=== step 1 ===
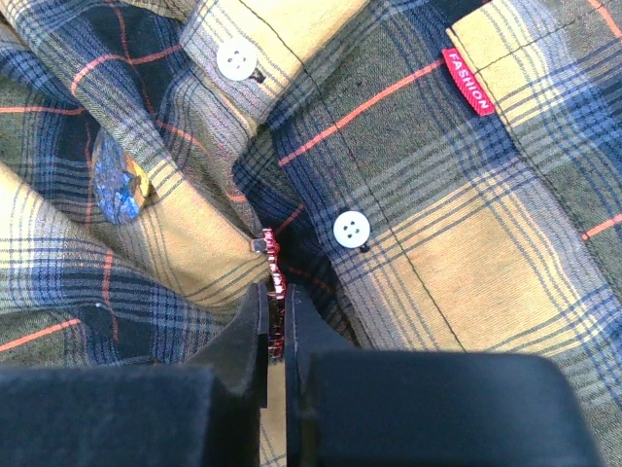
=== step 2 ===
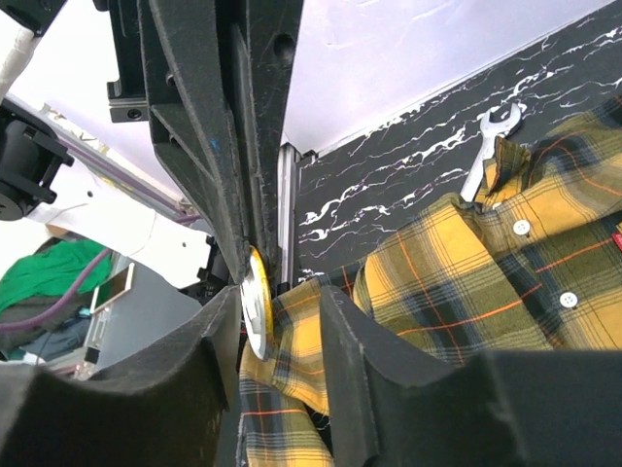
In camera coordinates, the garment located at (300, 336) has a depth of 0.555 metres.
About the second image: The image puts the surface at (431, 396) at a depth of 0.045 metres.
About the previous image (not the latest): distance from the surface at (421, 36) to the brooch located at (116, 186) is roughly 0.118 metres
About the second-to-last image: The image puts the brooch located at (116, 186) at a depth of 0.154 metres.
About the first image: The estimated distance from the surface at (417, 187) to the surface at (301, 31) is 0.059 metres.
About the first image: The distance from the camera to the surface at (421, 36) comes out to 0.137 metres.
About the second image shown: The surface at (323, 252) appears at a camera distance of 0.609 metres.
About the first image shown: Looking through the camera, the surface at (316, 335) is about 0.095 metres away.
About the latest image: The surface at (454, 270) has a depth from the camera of 0.367 metres.
